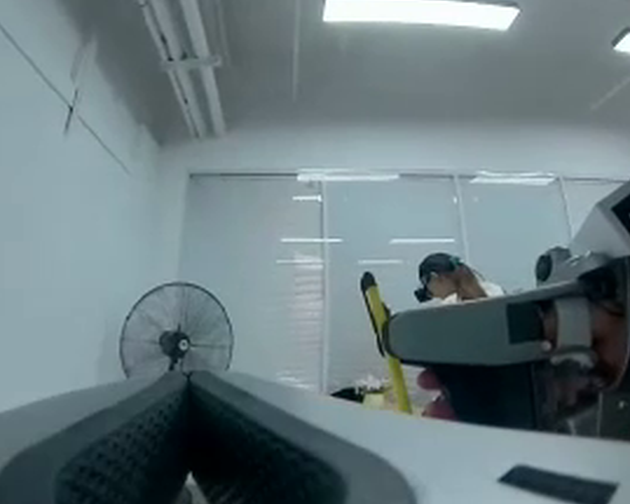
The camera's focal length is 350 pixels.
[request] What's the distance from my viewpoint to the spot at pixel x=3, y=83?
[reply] 836 mm
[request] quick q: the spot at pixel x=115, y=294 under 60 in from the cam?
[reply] No
